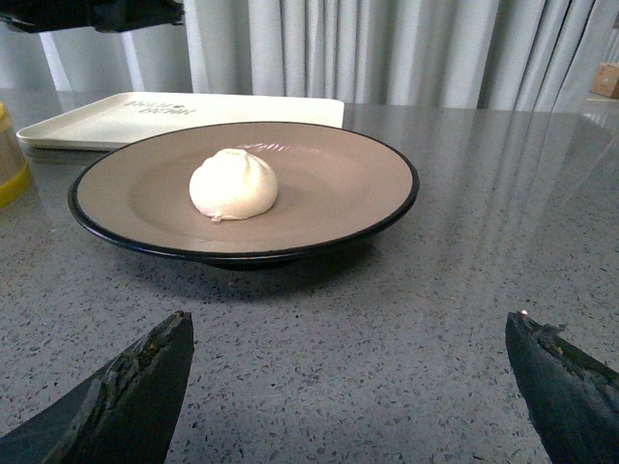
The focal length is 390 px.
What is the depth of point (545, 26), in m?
0.58
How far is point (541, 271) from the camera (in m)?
0.24
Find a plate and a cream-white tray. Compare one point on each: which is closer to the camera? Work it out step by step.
Plate: pixel (346, 186), depth ~ 28.5 cm
Cream-white tray: pixel (119, 120), depth ~ 56.3 cm
Compare the depths: 28.5 < 56.3
Closer: plate
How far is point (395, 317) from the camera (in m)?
0.21
